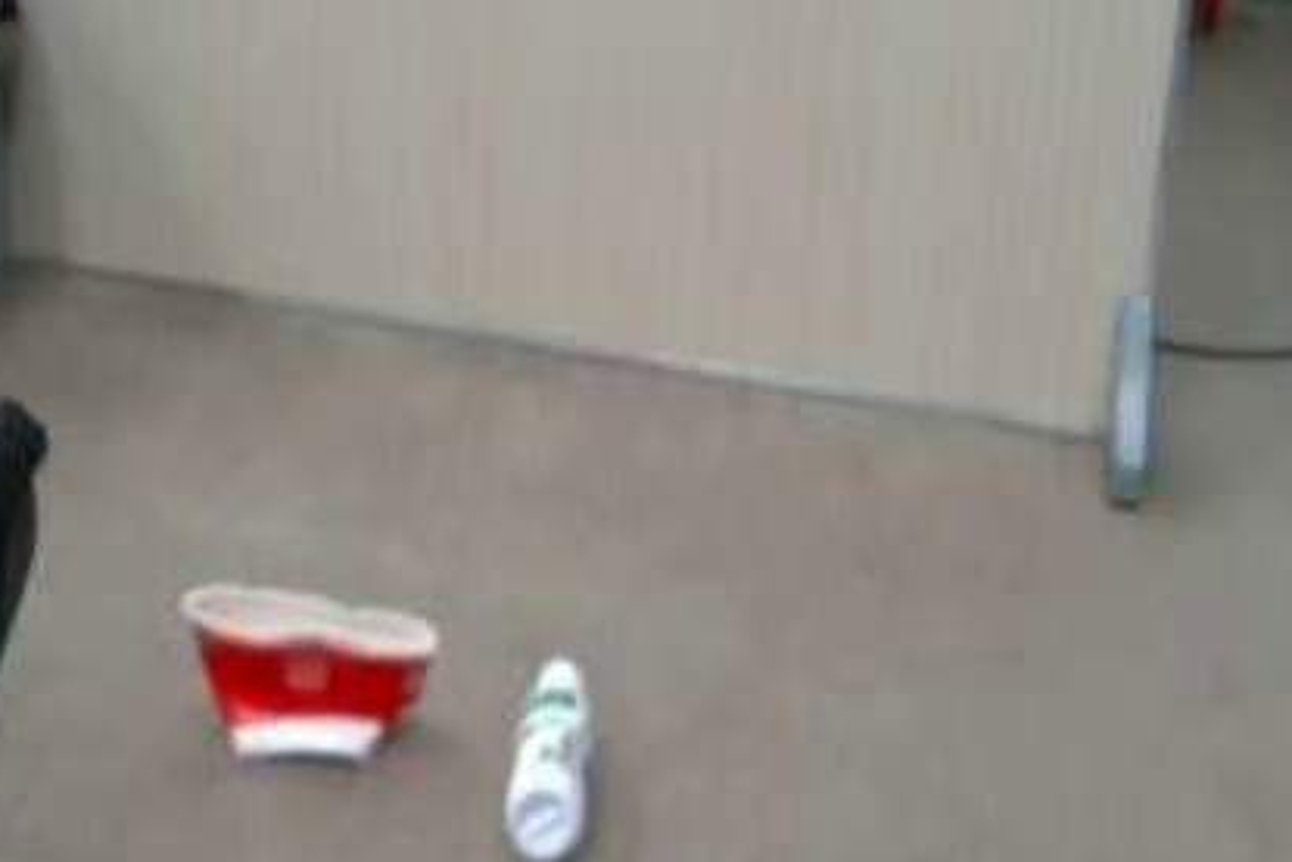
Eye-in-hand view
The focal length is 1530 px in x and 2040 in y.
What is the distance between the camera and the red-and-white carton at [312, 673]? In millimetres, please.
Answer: 971 millimetres
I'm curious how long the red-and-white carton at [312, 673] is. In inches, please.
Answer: 5.6 inches
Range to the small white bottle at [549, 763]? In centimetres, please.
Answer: 91.3 centimetres
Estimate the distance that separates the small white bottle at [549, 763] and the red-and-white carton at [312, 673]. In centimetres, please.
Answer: 16.6 centimetres
